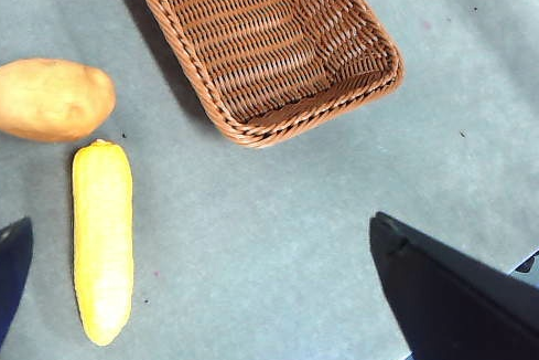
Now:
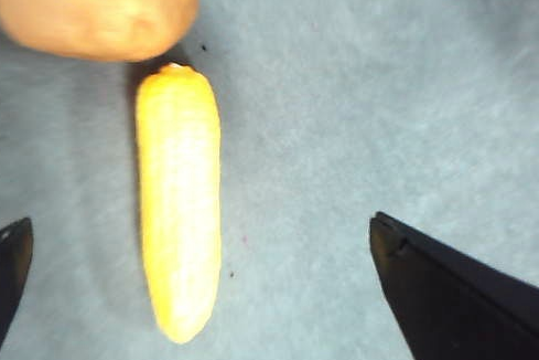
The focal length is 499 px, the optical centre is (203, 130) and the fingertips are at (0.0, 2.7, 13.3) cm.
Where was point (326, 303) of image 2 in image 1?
[223, 325]
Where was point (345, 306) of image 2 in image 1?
[238, 328]
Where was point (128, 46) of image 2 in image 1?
[65, 124]
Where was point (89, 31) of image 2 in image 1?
[39, 112]
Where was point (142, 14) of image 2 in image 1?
[75, 102]
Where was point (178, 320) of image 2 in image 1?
[99, 320]
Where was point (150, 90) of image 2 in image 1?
[81, 154]
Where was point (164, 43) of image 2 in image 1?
[91, 123]
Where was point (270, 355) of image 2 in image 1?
out of view
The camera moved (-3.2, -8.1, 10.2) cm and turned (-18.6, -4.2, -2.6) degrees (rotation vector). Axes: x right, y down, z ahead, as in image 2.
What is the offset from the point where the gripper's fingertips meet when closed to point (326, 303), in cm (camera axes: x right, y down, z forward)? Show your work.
In image 1: (223, 325)
Lens distortion: small
With the camera's turn undone = (223, 325) rotated by (18.6, 4.2, 2.6) degrees = (253, 156)
Parallax in y = 156 - 303 = -147 px
Pixels from centre = 156 - 130 = 26 px
Depth = (focal length × move down - pixels from centre × move ahead) / parallax = (499 × (-8.1) - 26 × 10.2) / (-147) = (-4041.9 - 265.2) / (-147) = -4307.1 / (-147) = 29.3 cm
Right of the camera = (x - centre x) × depth / focal length = (326 - 203) × 29.3 / 499 = 7.2 cm
Down from the camera = (y - centre y) × depth / focal length = (303 - 130) × 29.3 / 499 = 10.2 cm
From the fingertips = (right, down, depth) - fingertips = (7.2, 10.2, 29.3) - (0.0, 2.7, 13.3) = (7.2, 7.5, 16.0) cm
Between the fingers? no
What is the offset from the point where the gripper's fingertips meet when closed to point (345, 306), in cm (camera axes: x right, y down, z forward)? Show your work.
In image 1: (238, 328)
Lens distortion: small
With the camera's turn undone = (238, 328) rotated by (18.6, 4.2, 2.6) degrees = (267, 159)
Parallax in y = 159 - 306 = -147 px
Pixels from centre = 159 - 130 = 29 px
Depth = (focal length × move down - pixels from centre × move ahead) / parallax = (499 × (-8.1) - 29 × 10.2) / (-147) = (-4041.9 - 295.8) / (-147) = -4337.7 / (-147) = 29.5 cm
Right of the camera = (x - centre x) × depth / focal length = (345 - 203) × 29.5 / 499 = 8.4 cm
Down from the camera = (y - centre y) × depth / focal length = (306 - 130) × 29.5 / 499 = 10.4 cm
From the fingertips = (right, down, depth) - fingertips = (8.4, 10.4, 29.5) - (0.0, 2.7, 13.3) = (8.4, 7.7, 16.2) cm
Between the fingers? no
